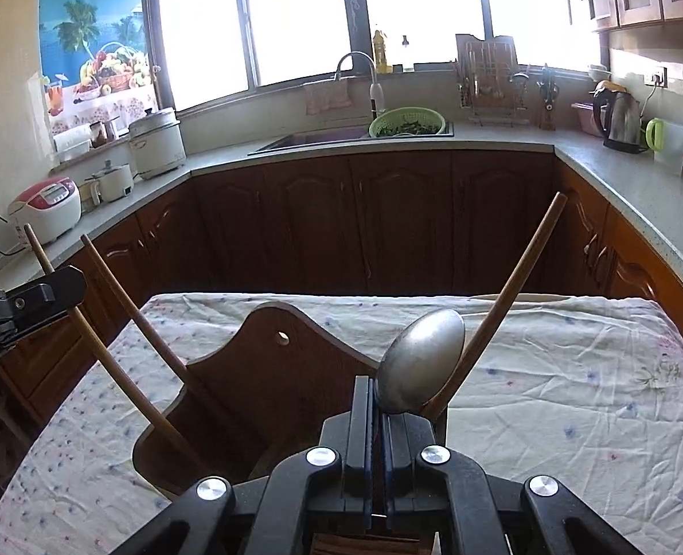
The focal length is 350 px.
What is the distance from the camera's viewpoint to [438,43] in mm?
1468

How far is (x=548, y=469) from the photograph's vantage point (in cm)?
21.3

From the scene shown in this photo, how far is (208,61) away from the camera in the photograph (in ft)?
5.944

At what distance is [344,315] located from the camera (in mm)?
425

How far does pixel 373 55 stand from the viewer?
1535 millimetres

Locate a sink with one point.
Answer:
(318,140)

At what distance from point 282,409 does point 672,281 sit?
571mm

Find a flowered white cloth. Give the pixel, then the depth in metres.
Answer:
[593,406], 0.247 metres

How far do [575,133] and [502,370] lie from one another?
1.333 m

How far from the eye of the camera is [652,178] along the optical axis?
622mm

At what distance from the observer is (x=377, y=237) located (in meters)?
1.336

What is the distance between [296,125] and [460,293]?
3.837ft

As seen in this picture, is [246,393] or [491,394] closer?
[246,393]

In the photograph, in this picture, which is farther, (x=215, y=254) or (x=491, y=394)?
(x=215, y=254)

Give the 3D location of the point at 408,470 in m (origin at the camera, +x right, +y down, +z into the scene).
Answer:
(0.015, 0.046, 0.074)

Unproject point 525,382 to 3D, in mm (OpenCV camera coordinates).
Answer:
(174, 100, 294)

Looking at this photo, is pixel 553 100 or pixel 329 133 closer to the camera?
pixel 553 100

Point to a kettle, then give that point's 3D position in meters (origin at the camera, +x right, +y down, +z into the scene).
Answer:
[619, 122], at (0.949, -0.563, 0.858)

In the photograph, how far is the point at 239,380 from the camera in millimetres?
168

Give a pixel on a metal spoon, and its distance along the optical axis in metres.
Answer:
(421, 360), 0.091 metres

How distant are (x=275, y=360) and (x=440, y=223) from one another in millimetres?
1172

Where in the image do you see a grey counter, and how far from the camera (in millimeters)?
(651,177), 631 millimeters
